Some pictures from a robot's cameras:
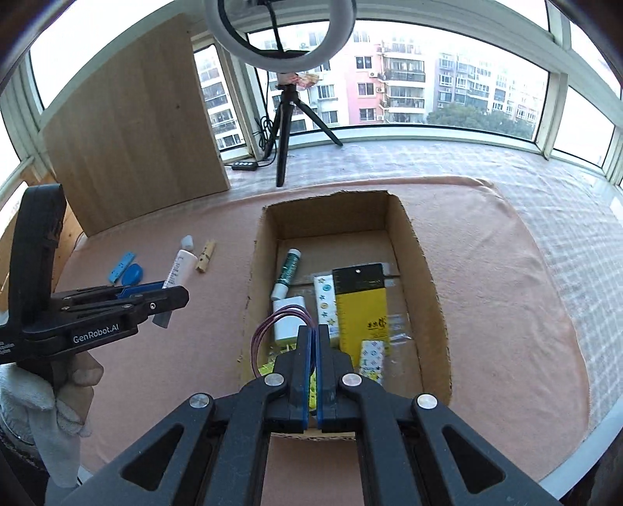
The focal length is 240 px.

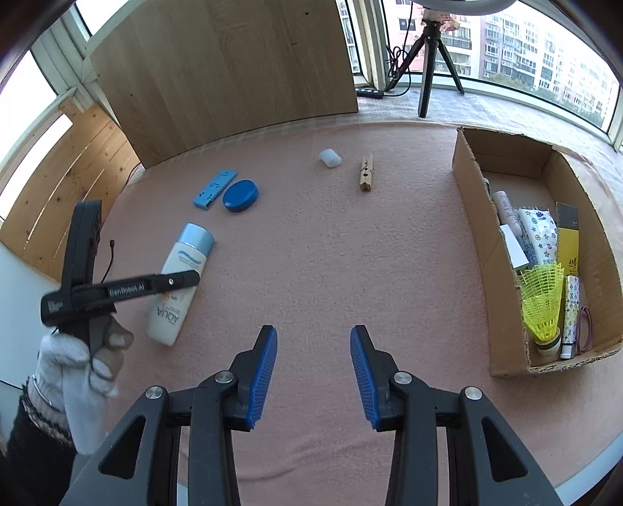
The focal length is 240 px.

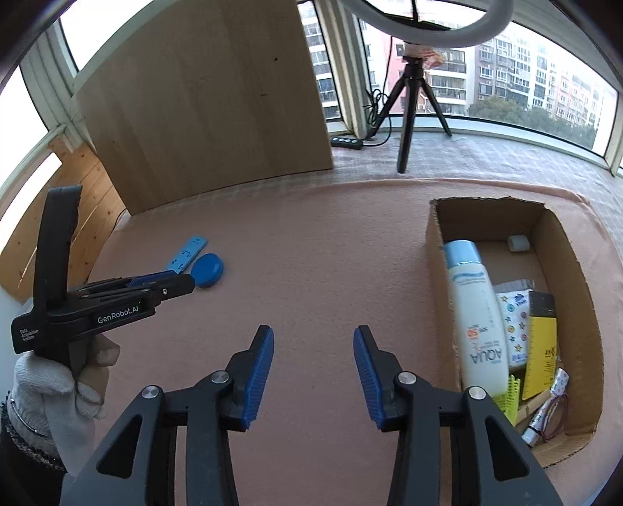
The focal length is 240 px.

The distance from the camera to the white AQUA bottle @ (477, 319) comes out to 14.2 cm.
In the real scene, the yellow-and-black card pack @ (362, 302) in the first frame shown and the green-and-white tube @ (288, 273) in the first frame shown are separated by 9.4 cm, point to point.
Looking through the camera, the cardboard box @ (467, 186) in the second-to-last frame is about 19.3 cm away.
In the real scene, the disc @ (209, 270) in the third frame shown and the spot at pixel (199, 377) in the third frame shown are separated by 13.1 cm, point to point.
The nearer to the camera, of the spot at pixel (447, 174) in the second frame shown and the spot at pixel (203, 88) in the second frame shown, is the spot at pixel (447, 174) in the second frame shown.
